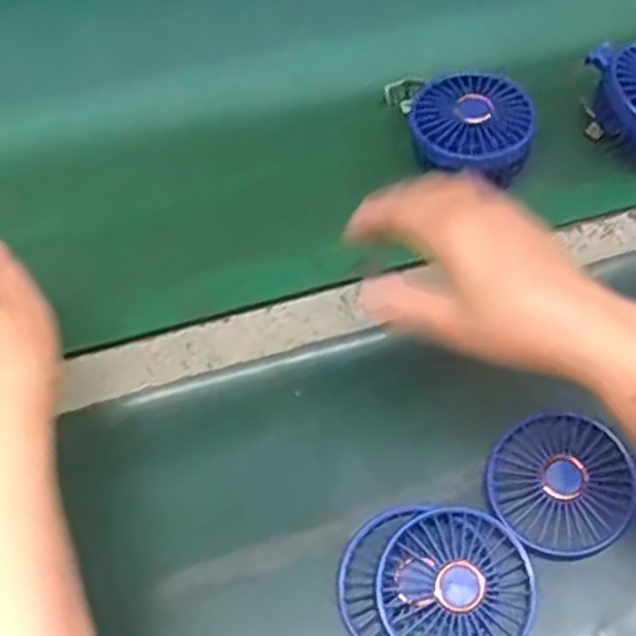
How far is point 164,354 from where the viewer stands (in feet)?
1.692

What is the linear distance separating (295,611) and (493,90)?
1.217ft

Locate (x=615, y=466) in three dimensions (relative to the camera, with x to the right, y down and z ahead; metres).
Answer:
(0.173, 0.086, 0.432)

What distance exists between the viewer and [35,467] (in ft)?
1.329

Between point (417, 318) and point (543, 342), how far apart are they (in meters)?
0.065

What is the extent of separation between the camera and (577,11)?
0.741 m

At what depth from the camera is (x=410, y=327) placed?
402 millimetres

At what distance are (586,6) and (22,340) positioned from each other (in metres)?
0.584

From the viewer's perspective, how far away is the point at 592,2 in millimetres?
725

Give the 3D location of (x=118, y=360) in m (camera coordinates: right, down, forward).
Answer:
(-0.122, 0.029, 0.519)

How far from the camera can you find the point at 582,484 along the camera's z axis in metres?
0.434

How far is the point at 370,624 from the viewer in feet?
1.374

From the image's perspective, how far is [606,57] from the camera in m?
0.552

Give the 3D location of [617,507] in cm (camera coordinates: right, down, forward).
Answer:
(17.1, 10.9, 42.5)

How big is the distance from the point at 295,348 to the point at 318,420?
53 millimetres

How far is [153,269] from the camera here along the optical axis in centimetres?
74.9

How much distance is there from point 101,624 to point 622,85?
46.8 cm
